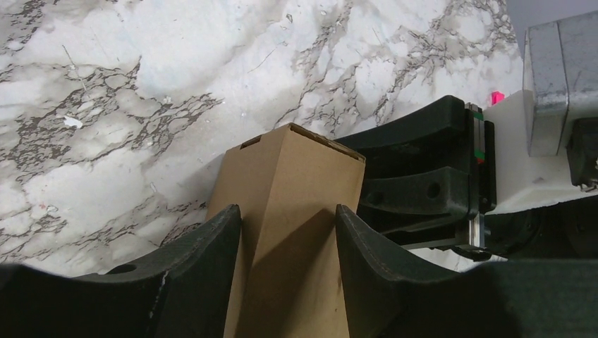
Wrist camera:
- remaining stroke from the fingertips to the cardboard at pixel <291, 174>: 10 millimeters
